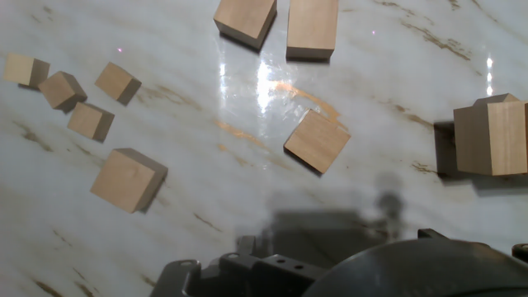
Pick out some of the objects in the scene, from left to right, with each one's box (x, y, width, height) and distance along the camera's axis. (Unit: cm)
wooden block: [3, 53, 47, 35], 39.7 cm
wooden block: [38, 72, 49, 40], 39.7 cm
wooden block: [68, 102, 47, 40], 39.6 cm
wooden block: [91, 148, 77, 65], 38.0 cm
wooden block: [95, 62, 47, 43], 39.6 cm
wooden block: [214, 0, 62, 50], 37.4 cm
wooden block: [284, 110, 67, 63], 37.8 cm
wooden block: [286, 0, 52, 59], 37.5 cm
wooden block: [454, 94, 74, 82], 31.0 cm

